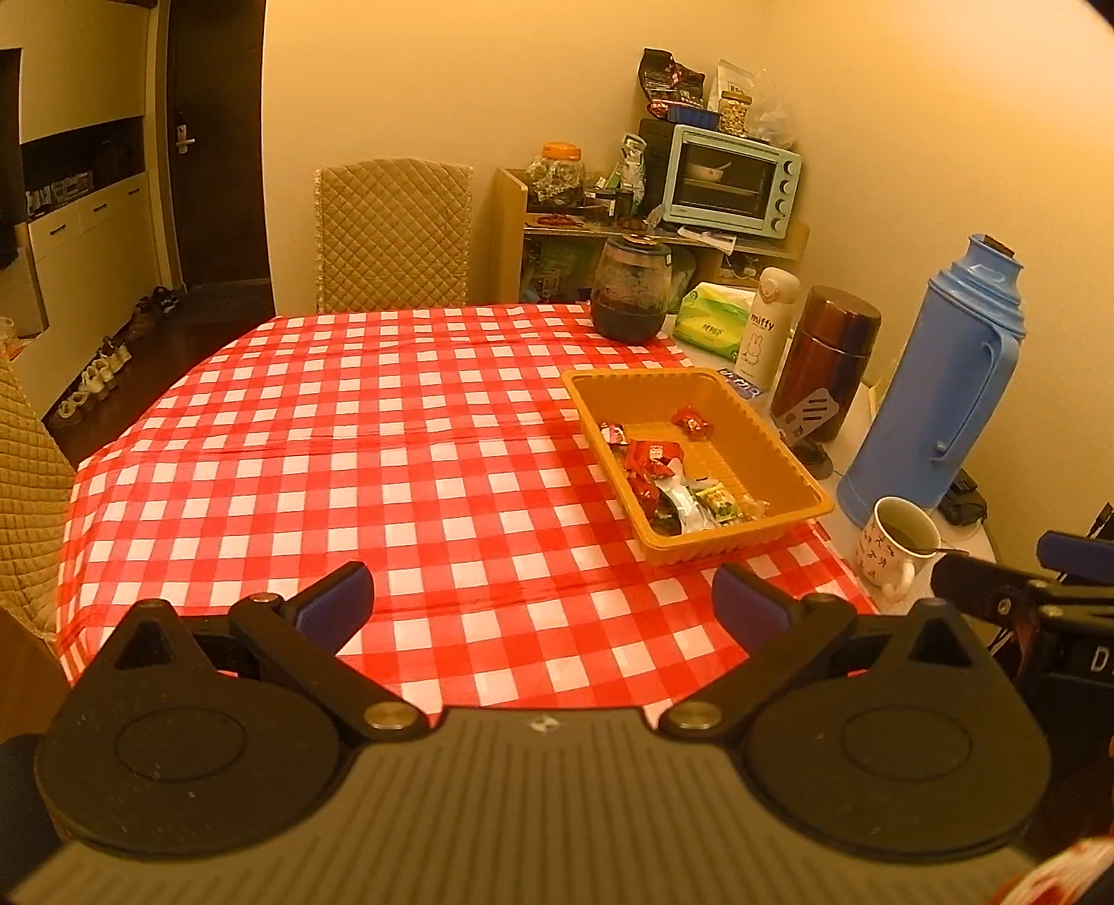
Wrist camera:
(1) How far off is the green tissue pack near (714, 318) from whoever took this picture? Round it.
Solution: about 82 centimetres
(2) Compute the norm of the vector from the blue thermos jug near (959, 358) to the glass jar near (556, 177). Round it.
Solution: about 120 centimetres
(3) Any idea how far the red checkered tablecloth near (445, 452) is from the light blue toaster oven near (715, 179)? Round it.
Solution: about 125 centimetres
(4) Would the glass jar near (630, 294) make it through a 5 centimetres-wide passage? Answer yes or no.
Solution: no
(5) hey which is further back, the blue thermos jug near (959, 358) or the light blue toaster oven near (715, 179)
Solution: the light blue toaster oven
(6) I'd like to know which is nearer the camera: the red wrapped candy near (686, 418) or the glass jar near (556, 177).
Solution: the red wrapped candy
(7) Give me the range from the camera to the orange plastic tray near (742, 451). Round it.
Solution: about 57 centimetres
